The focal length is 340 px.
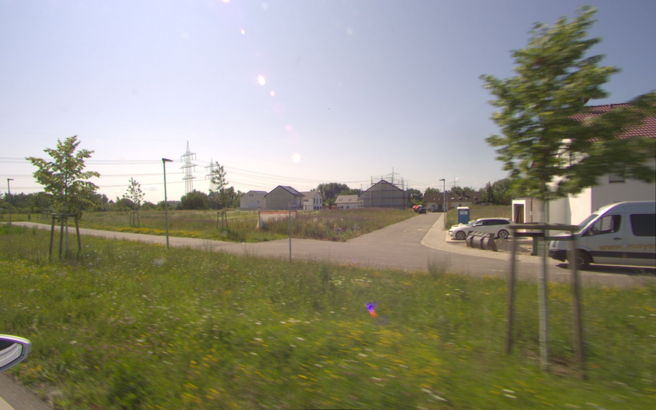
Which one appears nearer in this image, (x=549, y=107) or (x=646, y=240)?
(x=549, y=107)

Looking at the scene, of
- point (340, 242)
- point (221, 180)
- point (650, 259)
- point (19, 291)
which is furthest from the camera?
point (221, 180)

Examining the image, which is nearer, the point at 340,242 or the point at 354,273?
the point at 354,273

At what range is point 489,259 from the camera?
15.9m

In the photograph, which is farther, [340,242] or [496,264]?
[340,242]

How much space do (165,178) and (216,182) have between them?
8437 mm

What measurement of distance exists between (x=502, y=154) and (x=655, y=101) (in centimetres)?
157

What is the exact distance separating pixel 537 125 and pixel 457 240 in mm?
22085

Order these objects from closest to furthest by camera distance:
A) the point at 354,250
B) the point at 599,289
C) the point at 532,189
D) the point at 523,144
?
1. the point at 532,189
2. the point at 523,144
3. the point at 599,289
4. the point at 354,250

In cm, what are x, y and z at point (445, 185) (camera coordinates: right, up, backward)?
(1197, 258, -3433)

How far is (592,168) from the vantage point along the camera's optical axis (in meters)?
3.33

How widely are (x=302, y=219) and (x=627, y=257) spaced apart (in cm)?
2062

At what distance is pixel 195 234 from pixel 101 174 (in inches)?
545

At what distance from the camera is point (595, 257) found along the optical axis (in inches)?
501

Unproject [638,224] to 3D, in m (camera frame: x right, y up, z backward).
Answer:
(11.08, -0.47, -11.98)

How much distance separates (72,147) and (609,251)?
779 inches

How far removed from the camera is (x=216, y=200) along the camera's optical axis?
2831cm

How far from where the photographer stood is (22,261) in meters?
9.25

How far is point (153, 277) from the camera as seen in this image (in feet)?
30.0

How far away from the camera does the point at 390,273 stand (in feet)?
35.0

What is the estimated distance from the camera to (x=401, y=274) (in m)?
11.1

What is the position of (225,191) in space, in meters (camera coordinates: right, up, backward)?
(-8.34, 1.57, -27.23)

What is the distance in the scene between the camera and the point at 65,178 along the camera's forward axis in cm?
1166
